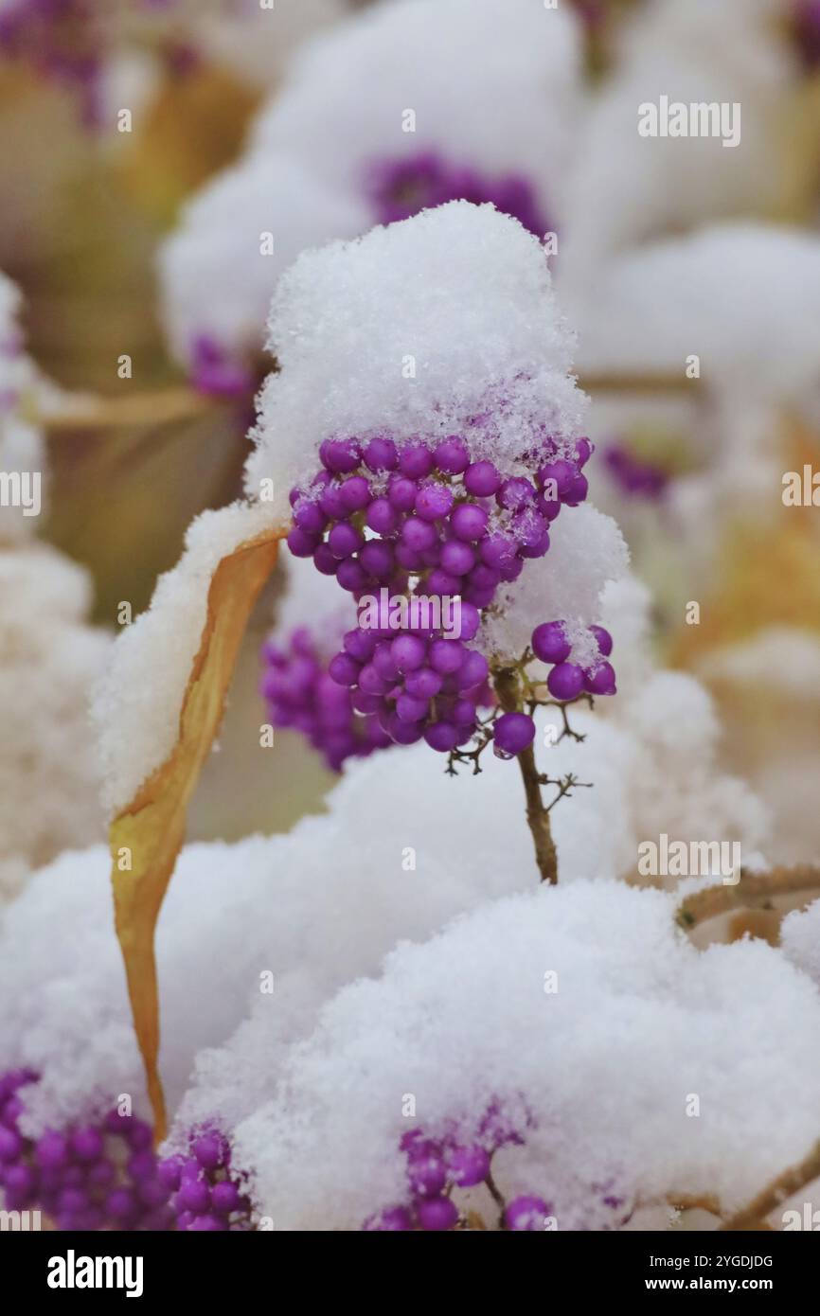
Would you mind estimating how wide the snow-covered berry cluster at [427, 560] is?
28 mm
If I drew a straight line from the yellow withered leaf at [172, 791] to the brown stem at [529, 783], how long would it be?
33 mm
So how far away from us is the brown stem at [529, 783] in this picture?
189 mm
